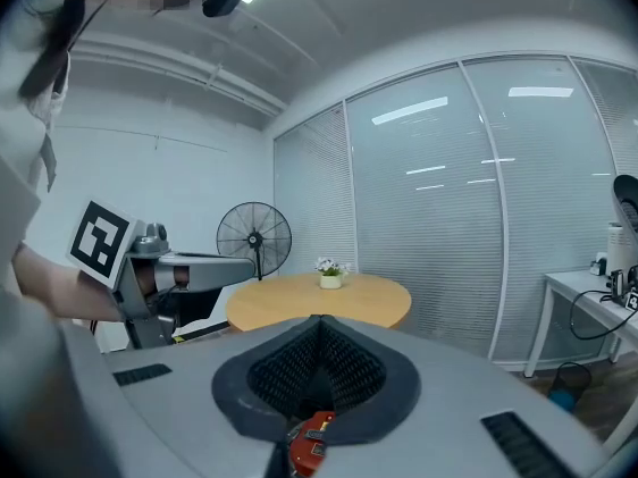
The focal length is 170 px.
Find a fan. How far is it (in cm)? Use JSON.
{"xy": [253, 231], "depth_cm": 172.2}
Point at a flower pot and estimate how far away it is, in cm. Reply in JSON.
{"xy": [326, 282], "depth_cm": 98.4}
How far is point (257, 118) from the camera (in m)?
2.184
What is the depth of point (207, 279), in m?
0.142
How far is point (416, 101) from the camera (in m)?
1.068
